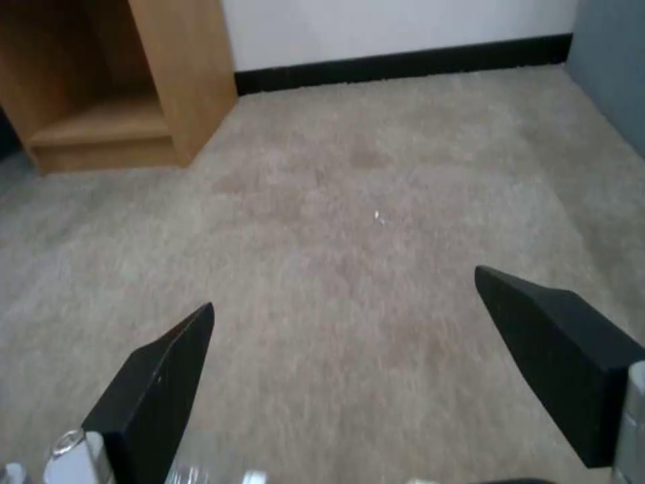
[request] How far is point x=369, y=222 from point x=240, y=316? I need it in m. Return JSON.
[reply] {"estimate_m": 0.206}
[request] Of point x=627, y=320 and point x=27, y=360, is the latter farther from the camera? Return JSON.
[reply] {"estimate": true}
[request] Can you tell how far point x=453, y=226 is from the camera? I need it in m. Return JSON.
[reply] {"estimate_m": 0.452}
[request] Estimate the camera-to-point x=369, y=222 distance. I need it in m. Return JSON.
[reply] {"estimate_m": 0.483}
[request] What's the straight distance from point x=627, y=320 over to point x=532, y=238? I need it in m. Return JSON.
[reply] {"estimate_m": 0.114}
